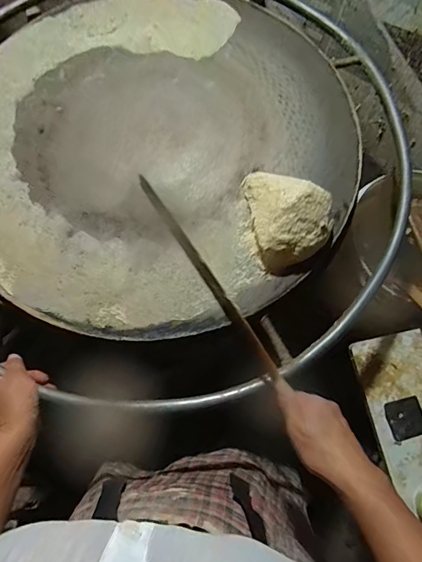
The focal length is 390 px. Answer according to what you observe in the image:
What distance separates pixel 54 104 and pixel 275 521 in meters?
0.692

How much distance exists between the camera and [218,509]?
405 millimetres

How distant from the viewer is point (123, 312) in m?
0.526

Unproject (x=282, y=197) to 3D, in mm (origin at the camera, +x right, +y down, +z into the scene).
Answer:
(94, -111, 522)

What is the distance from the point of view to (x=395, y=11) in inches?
30.51

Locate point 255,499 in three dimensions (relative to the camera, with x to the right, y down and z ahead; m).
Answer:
(0.057, 0.281, 0.506)

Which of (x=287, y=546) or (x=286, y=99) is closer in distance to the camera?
(x=287, y=546)

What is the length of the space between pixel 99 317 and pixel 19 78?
433mm

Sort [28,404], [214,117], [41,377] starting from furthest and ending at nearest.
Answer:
[214,117], [41,377], [28,404]

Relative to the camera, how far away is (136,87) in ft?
2.114

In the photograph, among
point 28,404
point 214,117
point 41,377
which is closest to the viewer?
point 28,404

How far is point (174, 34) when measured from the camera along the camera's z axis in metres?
0.688

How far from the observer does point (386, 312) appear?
71.9cm

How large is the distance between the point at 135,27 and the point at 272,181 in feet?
1.300

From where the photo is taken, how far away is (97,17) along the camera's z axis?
2.268 ft

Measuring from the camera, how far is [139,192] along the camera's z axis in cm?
58.0

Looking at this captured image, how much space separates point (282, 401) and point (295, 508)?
272 mm

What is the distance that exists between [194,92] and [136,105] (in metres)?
0.096

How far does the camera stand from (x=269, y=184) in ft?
1.803

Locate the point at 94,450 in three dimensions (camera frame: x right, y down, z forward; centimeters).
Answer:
(-24.1, 35.0, 81.6)

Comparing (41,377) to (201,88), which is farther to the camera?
(201,88)

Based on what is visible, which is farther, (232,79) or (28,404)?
(232,79)

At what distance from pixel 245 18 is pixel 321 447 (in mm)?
702
